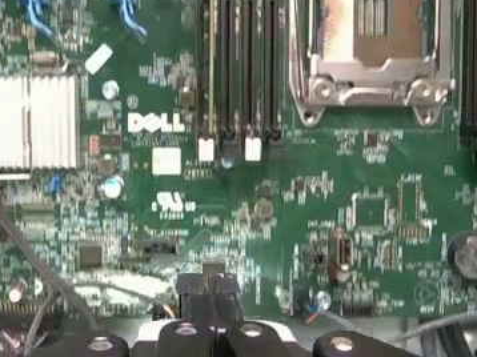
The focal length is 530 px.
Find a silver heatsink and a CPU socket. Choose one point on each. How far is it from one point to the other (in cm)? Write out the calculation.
Silver heatsink: at (28, 116), depth ≈ 23.7 cm
CPU socket: at (369, 9), depth ≈ 24.2 cm
Gap across the image ≈ 16.4 cm
Depth gap = 24.2 - 23.7 = 0.5 cm
Distance = √(gap across the image² + depth gap²) = √(16.4² + 0.5²) = 16.4 cm
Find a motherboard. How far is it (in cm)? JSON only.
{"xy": [253, 36], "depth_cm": 24.2}
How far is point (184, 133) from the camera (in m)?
0.246
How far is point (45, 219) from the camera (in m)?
0.247
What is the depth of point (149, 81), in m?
0.245
